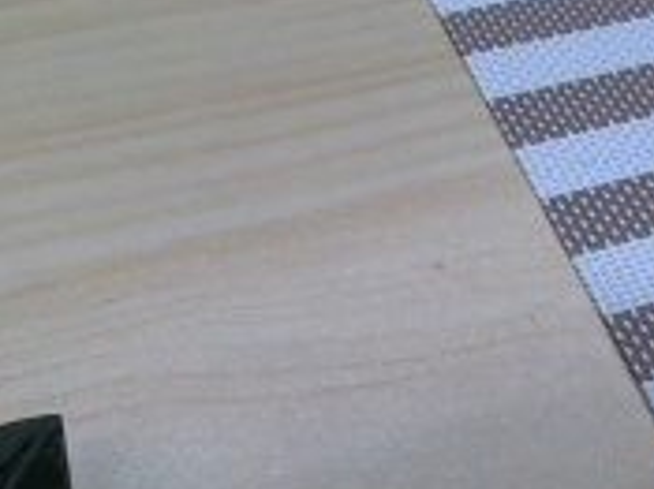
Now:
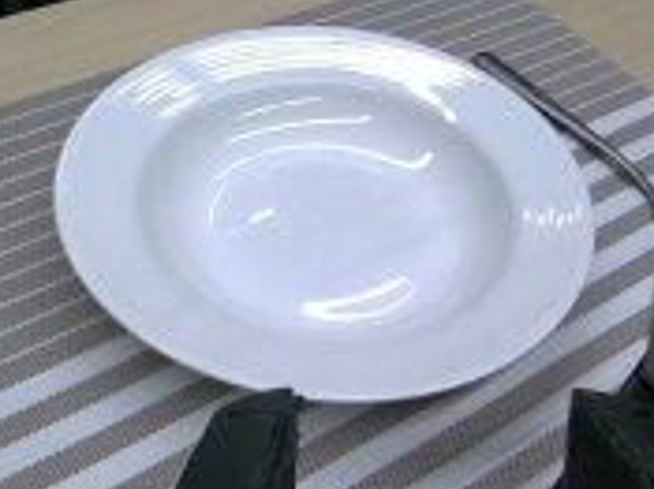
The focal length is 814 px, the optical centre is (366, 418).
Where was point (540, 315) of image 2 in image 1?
out of view
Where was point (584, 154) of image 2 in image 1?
out of view
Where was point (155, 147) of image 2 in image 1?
out of view
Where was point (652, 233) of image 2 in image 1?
out of view
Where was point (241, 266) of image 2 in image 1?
out of view
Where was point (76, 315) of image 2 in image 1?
out of view
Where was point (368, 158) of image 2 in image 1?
out of view
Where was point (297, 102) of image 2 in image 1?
out of view
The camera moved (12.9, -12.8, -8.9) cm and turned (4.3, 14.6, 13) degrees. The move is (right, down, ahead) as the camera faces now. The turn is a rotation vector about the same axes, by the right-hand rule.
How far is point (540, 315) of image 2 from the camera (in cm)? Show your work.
Same point in image 1: out of view, so can't triangulate
Depth ≈ 29.6 cm
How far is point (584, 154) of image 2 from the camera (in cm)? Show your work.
Same point in image 1: out of view, so can't triangulate
Depth ≈ 40.3 cm
